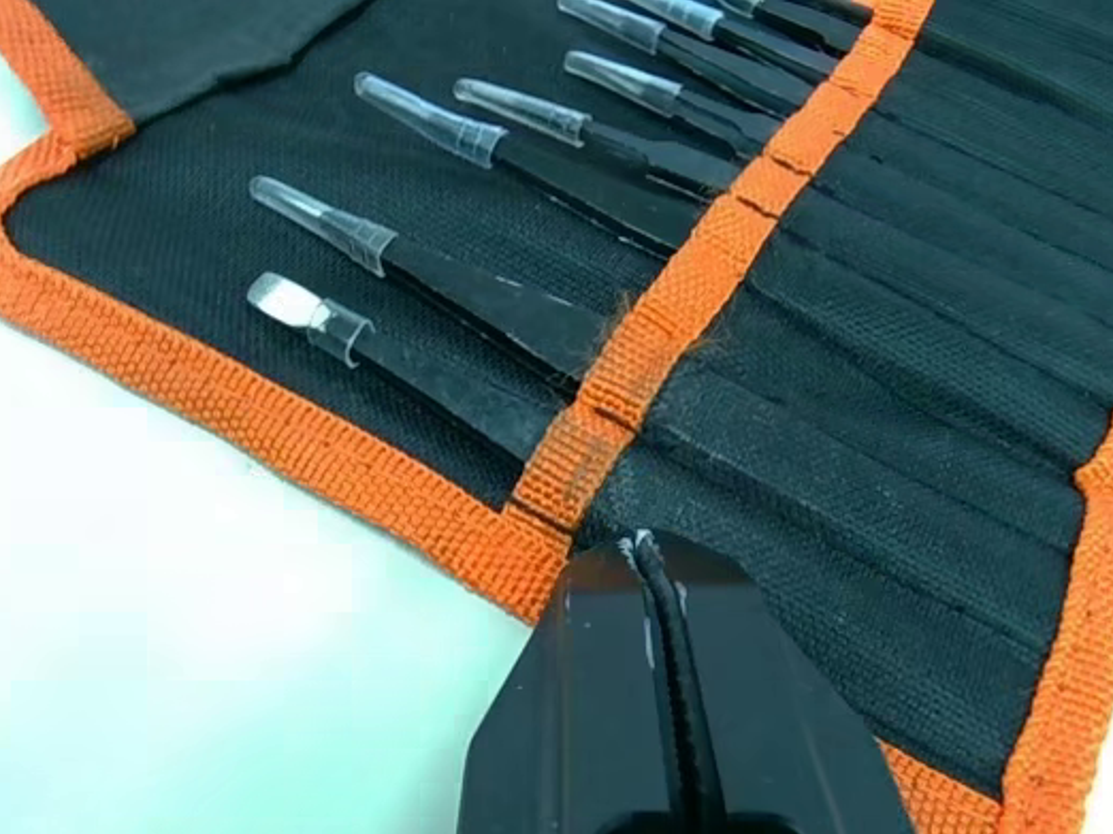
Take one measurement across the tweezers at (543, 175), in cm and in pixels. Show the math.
Actual span ≈ 5.7 cm
Endpoints: (384, 112), (689, 234)
Apparent span = √((689 - 384)² + (234 - 112)²) = 328 px
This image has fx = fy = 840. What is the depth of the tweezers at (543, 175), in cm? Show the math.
Depth = focal length · actual span / apparent span = 840 · 5.7 / 328 = 14.6 cm
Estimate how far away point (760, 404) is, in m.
0.119
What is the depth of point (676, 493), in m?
0.112
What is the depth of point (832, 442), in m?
0.118
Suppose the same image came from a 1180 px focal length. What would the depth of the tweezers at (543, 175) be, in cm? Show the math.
Depth = focal length · actual span / apparent span = 1180 · 5.7 / 328 = 20.5 cm
